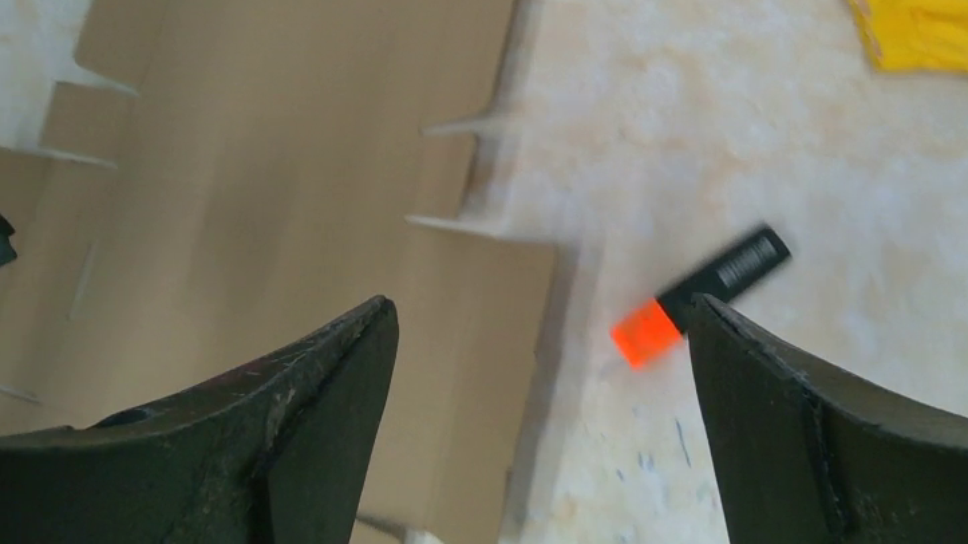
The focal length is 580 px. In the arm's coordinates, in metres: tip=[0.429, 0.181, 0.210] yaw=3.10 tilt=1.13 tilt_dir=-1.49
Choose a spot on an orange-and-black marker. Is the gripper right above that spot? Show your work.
Orange-and-black marker: pixel (646, 332)
Going straight down, the gripper lands at: (626, 340)
Error right in the image ≈ 0.011 m
Error up in the image ≈ 0.003 m
Image right, in the arm's axes = (cos(yaw), sin(yaw)) = (cos(3.10), sin(3.10)) = (-0.999, 0.042)
Image up, in the arm's axes = (-sin(yaw), cos(yaw)) = (-0.042, -0.999)
Move = error right · image right + error up · image up = 0.011 · (-0.999, 0.042) + 0.003 · (-0.042, -0.999) = (-0.011, -0.003) m
New position = tip + move = (0.429, 0.181) + (-0.011, -0.003) = (0.418, 0.178) m
Length of the move = √((-0.011)² + (-0.003)²) = 0.011 m
Lined up (within 0.02 m)? 0.011 < 0.02, so yes
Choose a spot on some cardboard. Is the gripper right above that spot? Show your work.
Cardboard: pixel (299, 22)
Going straight down, the gripper lands at: (626, 340)
Error right in the image ≈ -0.237 m
Error up in the image ≈ 0.232 m
Image right, in the arm's axes = (cos(yaw), sin(yaw)) = (cos(3.10), sin(3.10)) = (-0.999, 0.042)
Image up, in the arm's axes = (-sin(yaw), cos(yaw)) = (-0.042, -0.999)
Move = error right · image right + error up · image up = -0.237 · (-0.999, 0.042) + 0.232 · (-0.042, -0.999) = (0.227, -0.242) m
New position = tip + move = (0.429, 0.181) + (0.227, -0.242) = (0.656, -0.061) m
Length of the move = √(0.227² + (-0.242)²) = 0.332 m
Lined up (within 0.02 m)? 0.332 ≥ 0.02, so no
